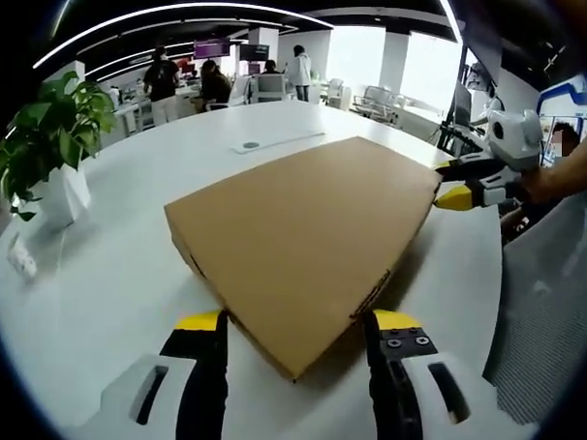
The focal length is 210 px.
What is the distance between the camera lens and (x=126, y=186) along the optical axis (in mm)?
333

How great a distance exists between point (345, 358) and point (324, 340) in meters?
0.10

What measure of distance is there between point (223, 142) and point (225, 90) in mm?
2270

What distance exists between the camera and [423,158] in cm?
53.0

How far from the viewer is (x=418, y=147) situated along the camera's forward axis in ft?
2.00

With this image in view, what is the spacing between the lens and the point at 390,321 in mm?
87

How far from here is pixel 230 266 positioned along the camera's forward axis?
0.11 m

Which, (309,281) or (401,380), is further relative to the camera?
(309,281)

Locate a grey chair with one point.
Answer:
[553,311]

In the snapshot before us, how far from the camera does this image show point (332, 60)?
4.25 metres

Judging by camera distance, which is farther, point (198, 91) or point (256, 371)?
point (198, 91)

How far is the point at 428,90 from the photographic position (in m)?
3.16

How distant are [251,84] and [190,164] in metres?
2.93

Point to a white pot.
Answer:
[54,176]

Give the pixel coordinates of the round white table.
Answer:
(108, 282)

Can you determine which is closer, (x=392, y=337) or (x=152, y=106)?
(x=392, y=337)

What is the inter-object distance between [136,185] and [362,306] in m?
0.46

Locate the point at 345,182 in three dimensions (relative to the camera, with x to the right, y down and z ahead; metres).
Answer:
(0.047, -0.034, 0.179)

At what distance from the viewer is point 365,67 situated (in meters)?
3.81

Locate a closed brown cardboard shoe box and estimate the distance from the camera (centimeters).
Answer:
(301, 229), 13.1 centimeters

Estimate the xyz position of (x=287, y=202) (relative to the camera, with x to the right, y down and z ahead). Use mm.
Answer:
(-5, -13, 153)
